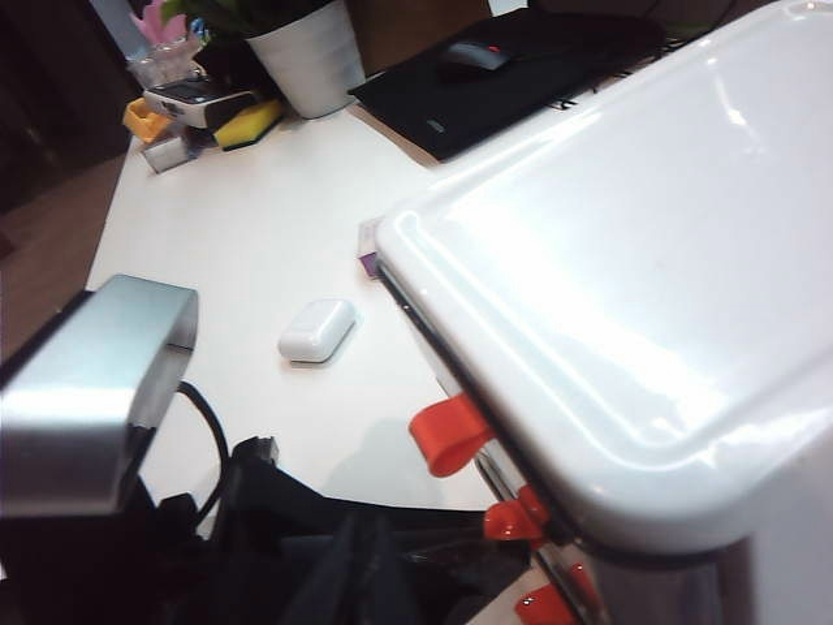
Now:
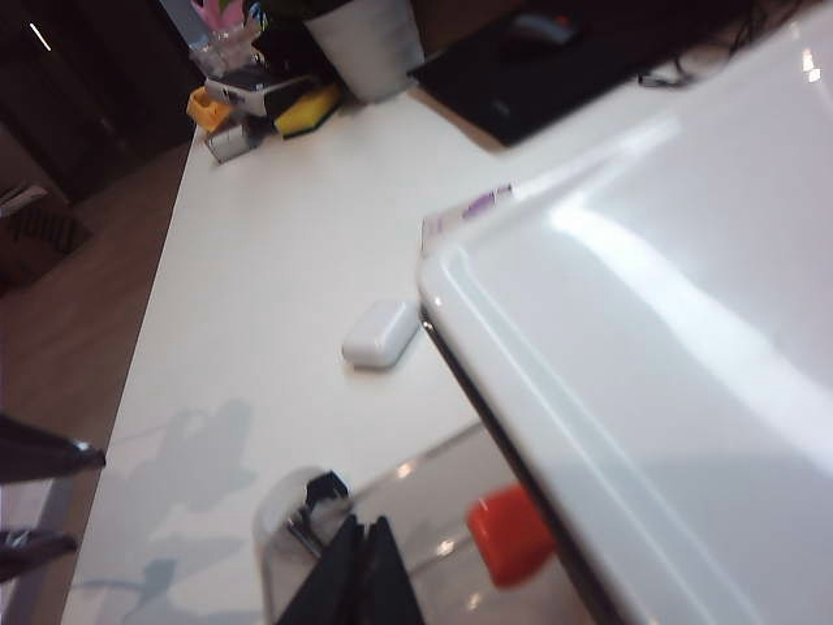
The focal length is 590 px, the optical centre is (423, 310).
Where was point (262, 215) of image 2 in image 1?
[200, 223]
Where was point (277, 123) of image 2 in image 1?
[217, 135]
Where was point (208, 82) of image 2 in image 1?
[146, 94]
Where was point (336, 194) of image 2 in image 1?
[276, 203]
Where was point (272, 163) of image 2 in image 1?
[211, 173]
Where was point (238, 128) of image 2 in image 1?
[177, 139]
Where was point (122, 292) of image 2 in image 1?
[47, 308]
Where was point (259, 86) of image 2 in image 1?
[199, 99]
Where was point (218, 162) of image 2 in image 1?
[154, 172]
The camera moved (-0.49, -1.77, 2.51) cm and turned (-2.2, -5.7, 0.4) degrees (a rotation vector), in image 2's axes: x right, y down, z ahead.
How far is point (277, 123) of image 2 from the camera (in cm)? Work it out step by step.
Match in image 1: (217, 135)
Lens distortion: small
With the camera's turn undone = (217, 135) rotated by (2.2, 5.7, -0.4) degrees = (278, 117)
Parallax in y = 117 - 123 = -6 px, too small to triangulate
Depth ≈ 94.9 cm
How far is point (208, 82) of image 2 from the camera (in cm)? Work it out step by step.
Match in image 1: (146, 94)
Lens distortion: small
With the camera's turn undone = (146, 94) rotated by (2.2, 5.7, -0.4) degrees = (210, 79)
Parallax in y = 79 - 82 = -3 px, too small to triangulate
Depth ≈ 106.4 cm
